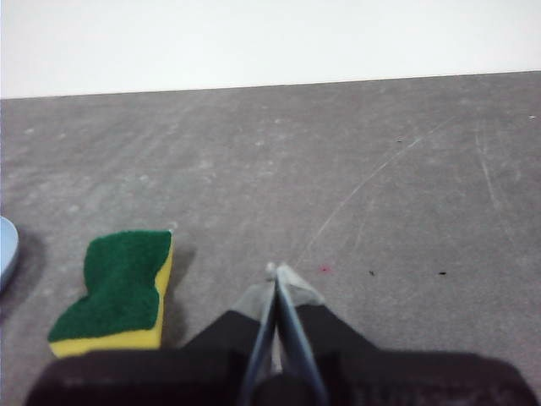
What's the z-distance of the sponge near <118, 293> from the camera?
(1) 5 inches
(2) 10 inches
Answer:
(2)
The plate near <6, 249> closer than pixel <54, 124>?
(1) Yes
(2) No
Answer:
(1)
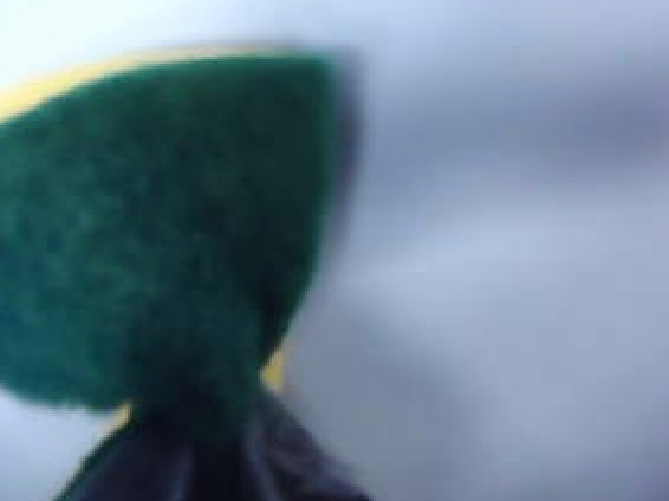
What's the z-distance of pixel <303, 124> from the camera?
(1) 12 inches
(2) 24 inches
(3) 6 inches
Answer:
(3)
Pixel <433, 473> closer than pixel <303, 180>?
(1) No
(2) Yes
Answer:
(1)
